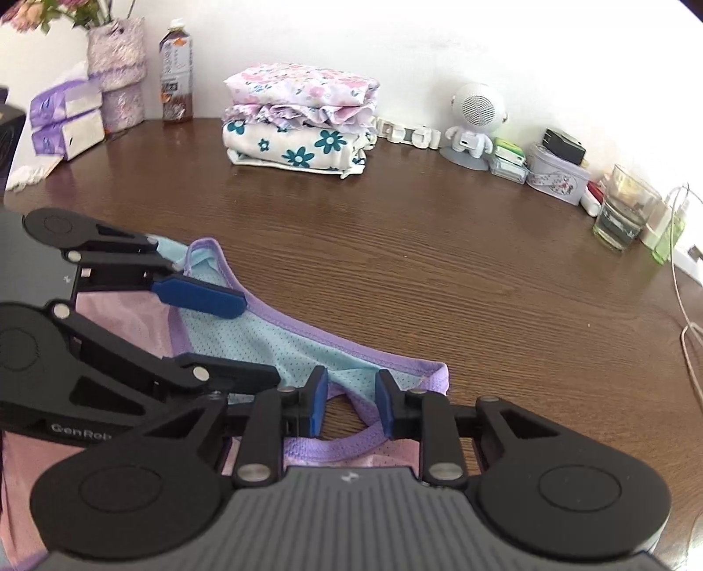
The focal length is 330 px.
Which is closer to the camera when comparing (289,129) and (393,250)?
(393,250)

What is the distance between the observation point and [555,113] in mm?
408

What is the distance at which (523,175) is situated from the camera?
1.418 feet

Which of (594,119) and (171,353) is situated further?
(594,119)

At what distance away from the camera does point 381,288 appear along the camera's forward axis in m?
0.233

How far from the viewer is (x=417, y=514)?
43 millimetres

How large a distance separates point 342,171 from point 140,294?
0.812 feet

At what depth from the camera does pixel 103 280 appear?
0.127 metres

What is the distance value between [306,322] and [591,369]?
0.217 m

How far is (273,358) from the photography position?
178 millimetres

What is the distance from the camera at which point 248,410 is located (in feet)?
0.291

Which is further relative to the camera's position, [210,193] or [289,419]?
[210,193]

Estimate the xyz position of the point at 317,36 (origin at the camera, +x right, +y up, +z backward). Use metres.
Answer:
(-0.055, 0.427, -0.410)

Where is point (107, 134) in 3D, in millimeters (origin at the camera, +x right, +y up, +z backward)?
(-483, 323, -455)

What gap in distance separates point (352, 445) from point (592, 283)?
30.6 cm

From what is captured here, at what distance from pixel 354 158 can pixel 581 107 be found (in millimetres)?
421

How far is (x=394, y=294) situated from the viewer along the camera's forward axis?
0.231 meters

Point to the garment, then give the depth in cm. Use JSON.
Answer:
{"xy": [277, 345], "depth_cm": 18.3}
